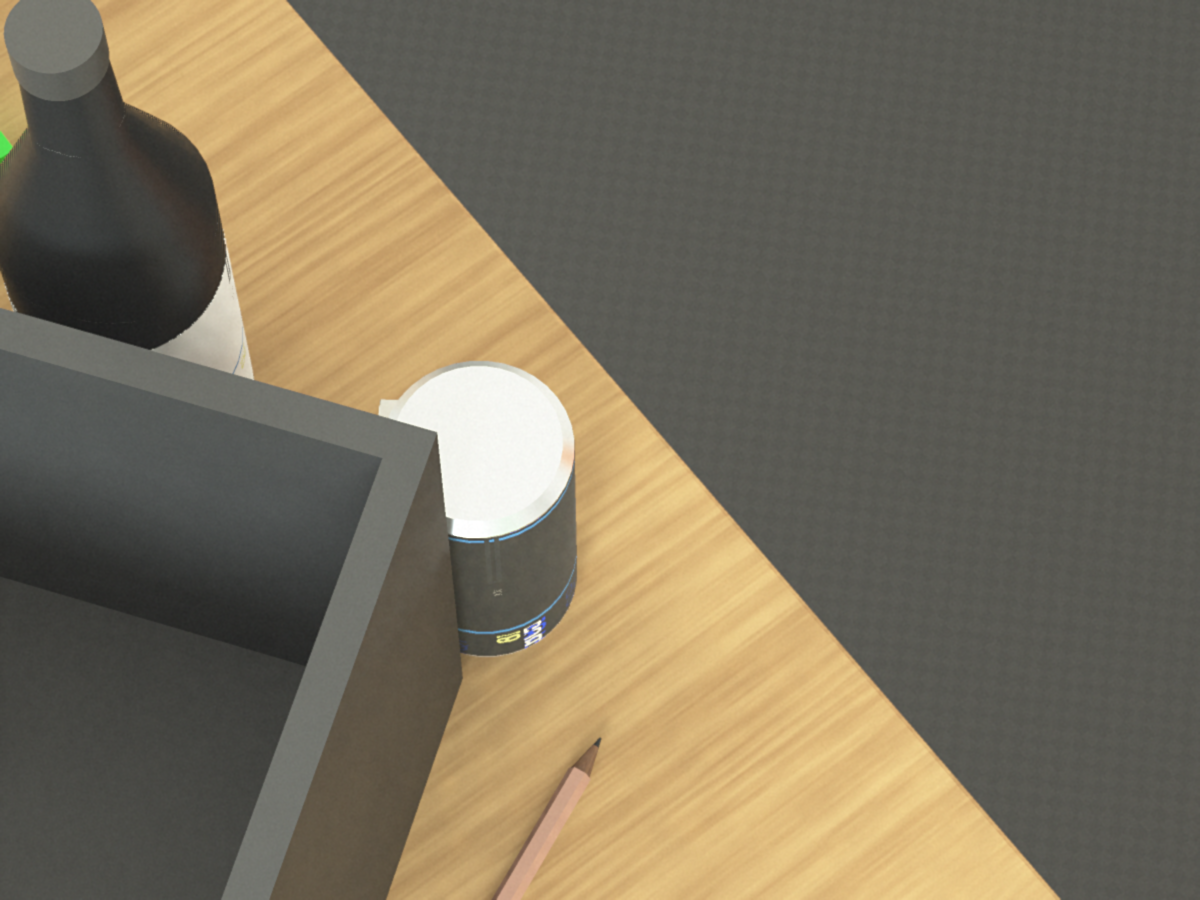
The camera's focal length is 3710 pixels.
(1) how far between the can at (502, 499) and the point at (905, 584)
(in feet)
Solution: 3.7
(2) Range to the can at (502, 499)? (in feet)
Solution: 4.1
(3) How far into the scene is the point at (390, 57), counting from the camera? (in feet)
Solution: 8.3
